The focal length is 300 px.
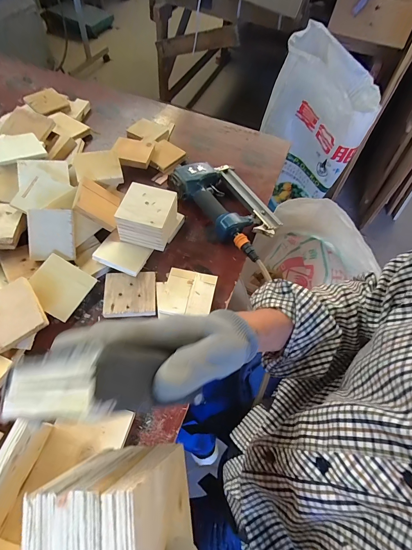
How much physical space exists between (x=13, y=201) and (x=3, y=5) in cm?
149.5

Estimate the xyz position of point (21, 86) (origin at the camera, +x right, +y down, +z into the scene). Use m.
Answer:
(-0.502, -0.513, 0.817)

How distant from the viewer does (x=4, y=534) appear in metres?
0.367

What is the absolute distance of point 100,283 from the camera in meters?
0.565

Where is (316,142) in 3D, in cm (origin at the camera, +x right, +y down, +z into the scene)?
(38.0, -45.5, 103.5)

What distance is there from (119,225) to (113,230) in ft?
0.160

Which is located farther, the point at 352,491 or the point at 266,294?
the point at 266,294

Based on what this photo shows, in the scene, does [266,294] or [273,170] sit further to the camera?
[273,170]

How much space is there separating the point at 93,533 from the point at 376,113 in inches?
44.90

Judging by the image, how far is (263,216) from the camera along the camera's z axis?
64.4 centimetres

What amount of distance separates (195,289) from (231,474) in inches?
11.62

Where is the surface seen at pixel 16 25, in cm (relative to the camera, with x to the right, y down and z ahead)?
(-92.3, -121.2, 146.1)

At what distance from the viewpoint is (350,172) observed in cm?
146.7

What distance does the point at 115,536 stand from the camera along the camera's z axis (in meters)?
0.170

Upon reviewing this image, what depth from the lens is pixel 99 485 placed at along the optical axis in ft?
0.609

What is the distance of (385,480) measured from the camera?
0.214 m

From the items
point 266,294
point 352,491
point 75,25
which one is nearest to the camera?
point 352,491

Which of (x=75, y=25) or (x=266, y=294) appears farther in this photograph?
(x=75, y=25)

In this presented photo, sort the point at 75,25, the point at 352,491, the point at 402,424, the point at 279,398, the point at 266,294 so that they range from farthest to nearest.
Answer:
the point at 75,25 > the point at 279,398 > the point at 266,294 > the point at 352,491 > the point at 402,424

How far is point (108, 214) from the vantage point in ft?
1.937

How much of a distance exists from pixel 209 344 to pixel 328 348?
176 millimetres

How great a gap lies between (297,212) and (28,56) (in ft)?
5.732

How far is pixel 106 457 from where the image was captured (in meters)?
0.241
